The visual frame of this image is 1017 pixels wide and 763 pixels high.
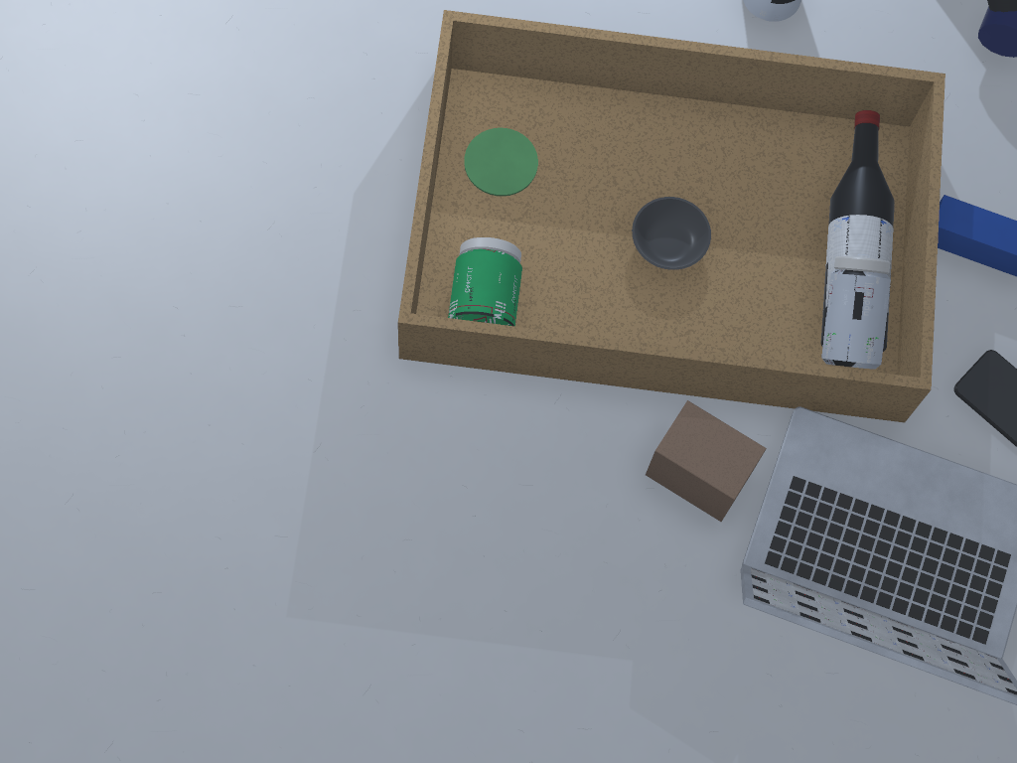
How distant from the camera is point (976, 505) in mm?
2158

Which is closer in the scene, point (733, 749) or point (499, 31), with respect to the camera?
point (733, 749)

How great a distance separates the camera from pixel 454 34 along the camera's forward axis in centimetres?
224.2

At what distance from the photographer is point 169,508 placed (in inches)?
83.70

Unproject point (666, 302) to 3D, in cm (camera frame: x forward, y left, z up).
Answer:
(223.3, -18.9, 9.4)

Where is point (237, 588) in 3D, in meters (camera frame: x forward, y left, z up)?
(2.099, 0.304, -0.233)

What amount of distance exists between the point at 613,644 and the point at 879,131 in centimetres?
73.0

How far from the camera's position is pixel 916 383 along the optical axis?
2088 millimetres

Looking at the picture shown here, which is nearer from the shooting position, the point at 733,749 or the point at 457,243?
the point at 733,749

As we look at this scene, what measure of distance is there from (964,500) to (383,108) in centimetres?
84.1

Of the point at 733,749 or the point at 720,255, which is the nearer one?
the point at 733,749

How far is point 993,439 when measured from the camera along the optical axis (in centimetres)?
219.8

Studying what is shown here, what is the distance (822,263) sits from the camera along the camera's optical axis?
7.411 ft

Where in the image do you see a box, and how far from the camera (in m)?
(704, 460), 2.071 m

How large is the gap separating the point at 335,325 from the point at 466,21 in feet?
1.28

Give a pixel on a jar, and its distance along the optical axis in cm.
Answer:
(856, 312), 208.3 cm

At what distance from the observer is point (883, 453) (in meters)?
2.17

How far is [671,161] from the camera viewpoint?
2294mm

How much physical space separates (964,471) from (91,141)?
1114mm
